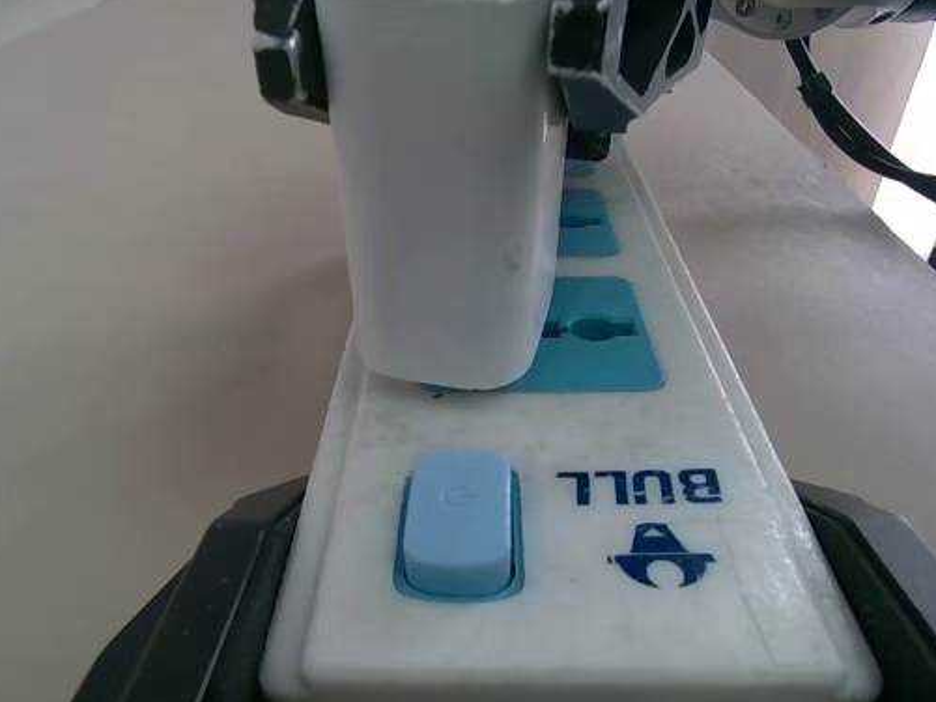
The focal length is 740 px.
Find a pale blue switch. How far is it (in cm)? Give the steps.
Pixel: (458, 529)
Endpoints: (404, 524), (512, 524)
Size in pixels = 512 − 404 = 108 px
True size ≈ 1.1 cm
Depth = focal length × true size / size in pixels = 740 × 1.1 / 108 = 7.5 cm
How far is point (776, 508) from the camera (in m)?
0.079
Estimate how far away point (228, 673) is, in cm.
6.2
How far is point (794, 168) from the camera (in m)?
0.264
